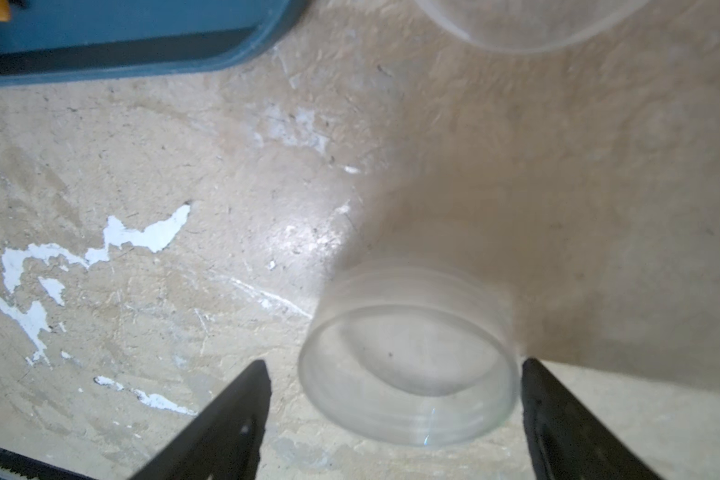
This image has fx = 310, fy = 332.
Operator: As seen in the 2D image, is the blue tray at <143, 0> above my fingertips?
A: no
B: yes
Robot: B
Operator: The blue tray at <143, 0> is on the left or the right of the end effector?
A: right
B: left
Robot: B
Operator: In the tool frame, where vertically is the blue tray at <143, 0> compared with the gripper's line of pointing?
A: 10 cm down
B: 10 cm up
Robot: B
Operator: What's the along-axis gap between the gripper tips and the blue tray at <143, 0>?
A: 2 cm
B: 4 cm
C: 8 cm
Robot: B
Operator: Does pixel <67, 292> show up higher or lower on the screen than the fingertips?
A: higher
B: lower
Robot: A
